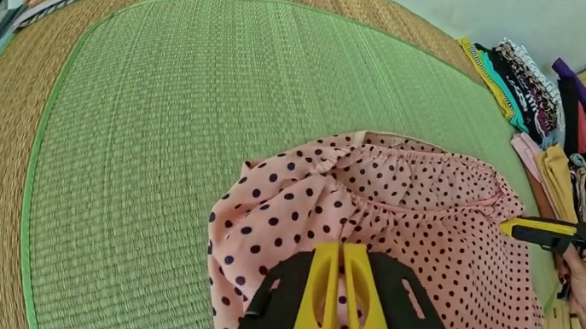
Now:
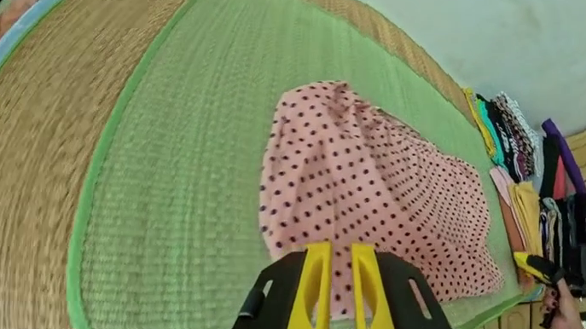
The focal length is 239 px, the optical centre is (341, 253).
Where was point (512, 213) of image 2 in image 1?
[542, 189]
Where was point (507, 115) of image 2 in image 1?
[517, 66]
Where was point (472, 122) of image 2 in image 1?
[478, 80]
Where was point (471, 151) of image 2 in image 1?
[485, 118]
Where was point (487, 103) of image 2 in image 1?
[490, 53]
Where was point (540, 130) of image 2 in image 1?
[552, 74]
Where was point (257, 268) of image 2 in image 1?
out of view
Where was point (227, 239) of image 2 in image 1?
out of view
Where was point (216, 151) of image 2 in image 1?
out of view
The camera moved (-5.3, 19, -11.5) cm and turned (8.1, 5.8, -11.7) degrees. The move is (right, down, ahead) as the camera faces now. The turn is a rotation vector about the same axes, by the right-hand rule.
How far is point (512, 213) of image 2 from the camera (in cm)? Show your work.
In image 1: (542, 189)
Lens distortion: too large to triangulate
Estimated depth ≈ 89.3 cm
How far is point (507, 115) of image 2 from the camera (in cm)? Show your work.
In image 1: (517, 66)
Lens distortion: too large to triangulate
Estimated depth ≈ 96.9 cm
